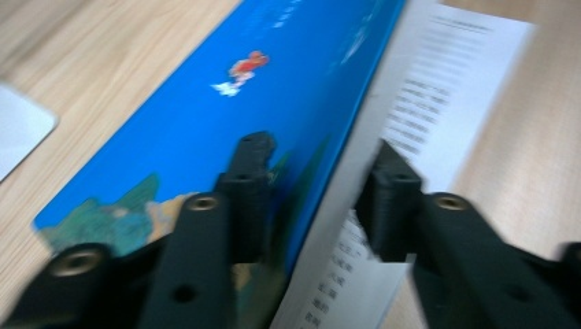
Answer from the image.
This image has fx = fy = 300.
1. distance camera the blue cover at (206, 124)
0.162 m.
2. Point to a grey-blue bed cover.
This photo doesn't show any grey-blue bed cover.
